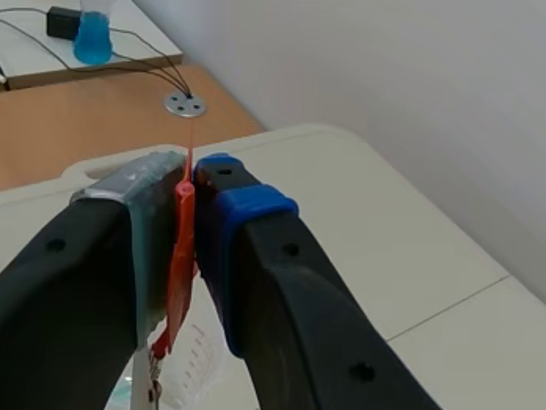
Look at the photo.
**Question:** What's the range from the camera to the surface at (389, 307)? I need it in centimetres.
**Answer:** Approx. 54.8 centimetres.

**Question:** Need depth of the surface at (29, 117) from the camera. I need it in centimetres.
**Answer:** Approx. 96.1 centimetres.

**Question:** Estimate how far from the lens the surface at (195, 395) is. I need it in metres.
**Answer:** Approx. 0.441 metres.

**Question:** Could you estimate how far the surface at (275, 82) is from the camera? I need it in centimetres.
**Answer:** Approx. 104.4 centimetres.

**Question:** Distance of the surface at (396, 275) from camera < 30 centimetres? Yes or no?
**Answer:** No.

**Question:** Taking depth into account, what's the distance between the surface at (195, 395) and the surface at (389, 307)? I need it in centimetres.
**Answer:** Approx. 19.6 centimetres.

